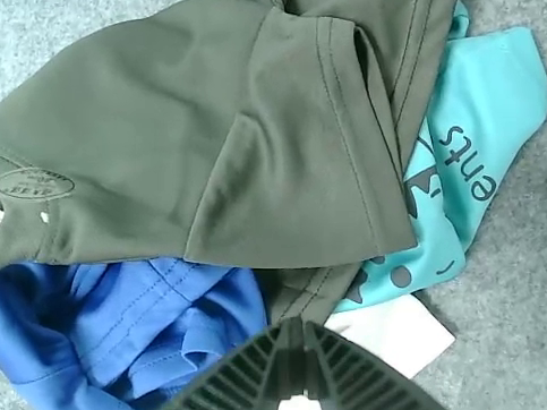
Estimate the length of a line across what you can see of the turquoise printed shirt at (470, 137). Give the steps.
Actual size ≈ 14.3 cm
Edges: (408, 294), (514, 29)
Size in the image = √((514 - 408)² + (294 - 29)²) = 285 px
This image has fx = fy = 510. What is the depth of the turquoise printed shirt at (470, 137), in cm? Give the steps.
Distance = focal length · actual size / size in the image = 510 · 14.3 / 285 = 25.6 cm
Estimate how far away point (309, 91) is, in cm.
23.9
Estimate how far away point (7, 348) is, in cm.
21.6
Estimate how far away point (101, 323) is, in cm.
23.0
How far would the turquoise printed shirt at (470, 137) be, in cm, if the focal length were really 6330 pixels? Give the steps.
Distance = focal length · actual size / size in the image = 6330 · 14.3 / 285 = 317.6 cm
